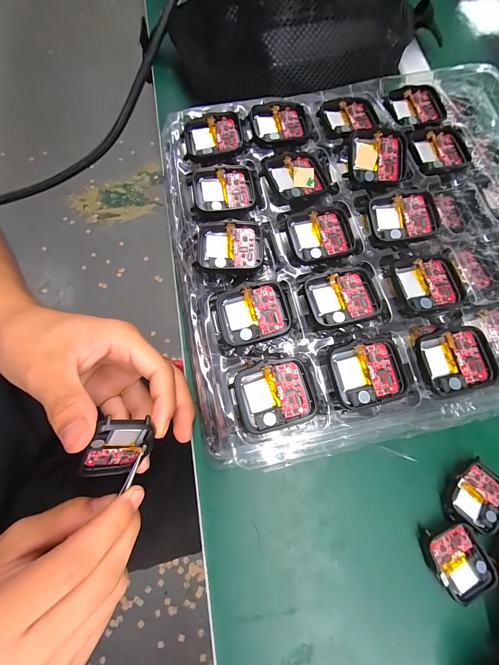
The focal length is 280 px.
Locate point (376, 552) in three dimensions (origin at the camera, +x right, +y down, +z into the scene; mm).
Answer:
(93, 161, 202)

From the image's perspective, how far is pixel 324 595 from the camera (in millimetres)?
194

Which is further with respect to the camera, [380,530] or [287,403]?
[380,530]

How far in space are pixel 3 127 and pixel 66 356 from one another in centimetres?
178.6

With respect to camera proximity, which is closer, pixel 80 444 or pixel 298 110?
pixel 80 444

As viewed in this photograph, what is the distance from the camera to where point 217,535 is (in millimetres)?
202

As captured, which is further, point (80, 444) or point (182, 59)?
point (182, 59)

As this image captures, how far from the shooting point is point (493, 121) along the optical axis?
0.230 metres

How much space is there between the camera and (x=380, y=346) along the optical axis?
0.167 m

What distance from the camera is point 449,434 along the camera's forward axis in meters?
0.223

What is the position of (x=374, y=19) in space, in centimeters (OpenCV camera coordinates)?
(13.1, -32.7, 28.7)

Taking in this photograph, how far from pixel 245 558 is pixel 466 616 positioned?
156 millimetres

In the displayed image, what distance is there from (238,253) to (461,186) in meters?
0.179

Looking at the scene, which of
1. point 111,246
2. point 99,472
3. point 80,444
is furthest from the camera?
point 111,246

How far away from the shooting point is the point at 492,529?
0.200 metres

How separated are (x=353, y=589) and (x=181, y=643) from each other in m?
0.906

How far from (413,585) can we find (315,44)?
1.515 ft

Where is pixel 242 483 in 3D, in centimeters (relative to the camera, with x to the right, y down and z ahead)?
(-0.6, 11.7, 21.2)

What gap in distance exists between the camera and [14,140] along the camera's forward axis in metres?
1.313

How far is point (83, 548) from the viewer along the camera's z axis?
0.144m

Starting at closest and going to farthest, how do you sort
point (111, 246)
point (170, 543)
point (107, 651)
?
point (170, 543)
point (107, 651)
point (111, 246)

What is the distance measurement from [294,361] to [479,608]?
22.1 cm

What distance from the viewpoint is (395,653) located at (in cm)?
18.5
